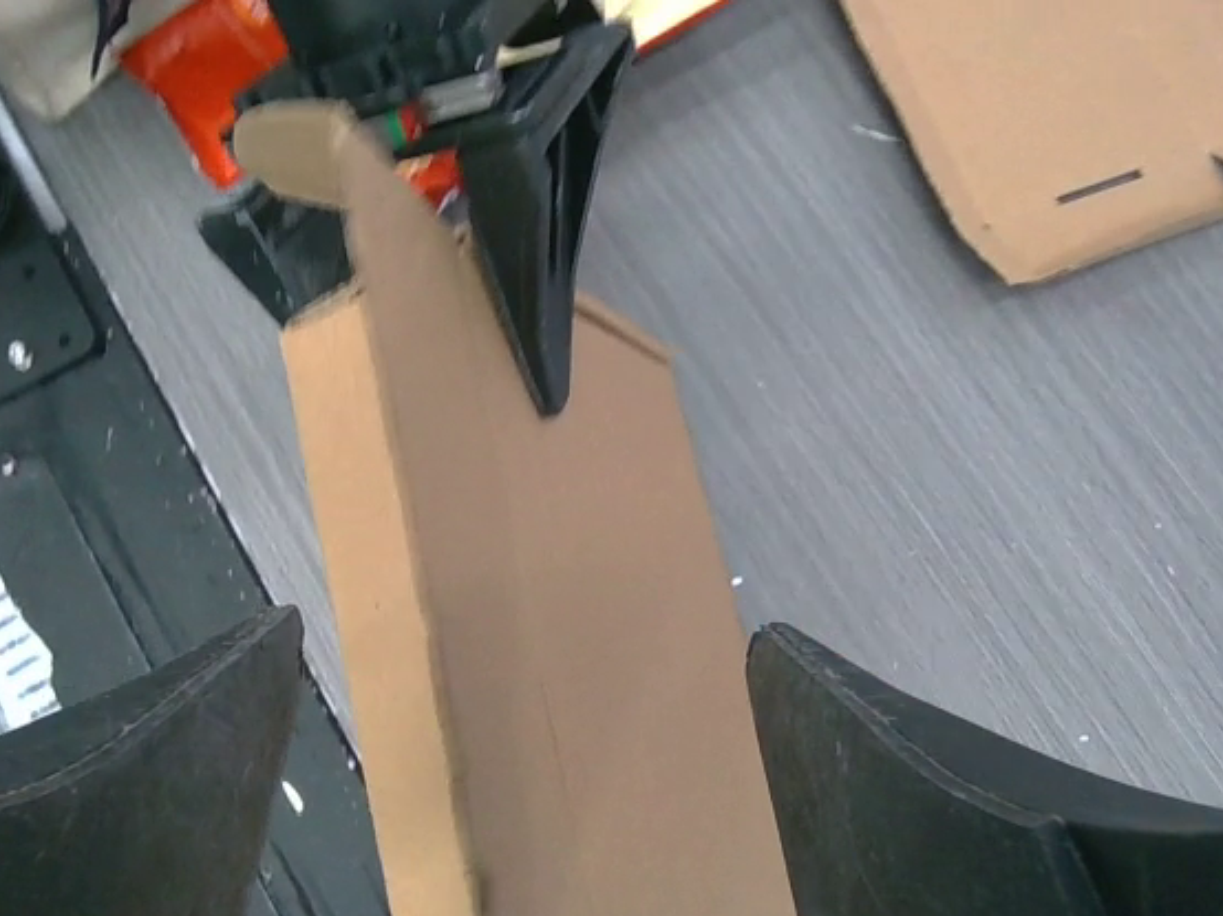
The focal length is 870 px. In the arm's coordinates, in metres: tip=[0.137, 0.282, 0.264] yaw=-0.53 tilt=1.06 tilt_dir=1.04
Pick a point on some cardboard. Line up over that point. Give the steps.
Cardboard: at (541, 638)
Going straight down, the gripper lands at: (525, 646)
Offset right in the image ~ 0.003 m
Offset up in the image ~ 0.002 m
Image right, in the arm's axes = (cos(yaw), sin(yaw)) = (cos(-0.53), sin(-0.53)) = (0.863, -0.506)
Image up, in the arm's axes = (-sin(yaw), cos(yaw)) = (0.506, 0.863)
Move = offset right * image right + offset up * image up = 0.003 * (0.863, -0.506) + 0.002 * (0.506, 0.863) = (0.004, 0.000) m
Target = tip + move = (0.137, 0.282) + (0.004, 0.000) = (0.141, 0.282) m
Length of the move = sqrt(0.004**2 + 0.000**2) = 0.004 m
Lined up before moving (within 0.02 m)? 0.004 < 0.02, so yes
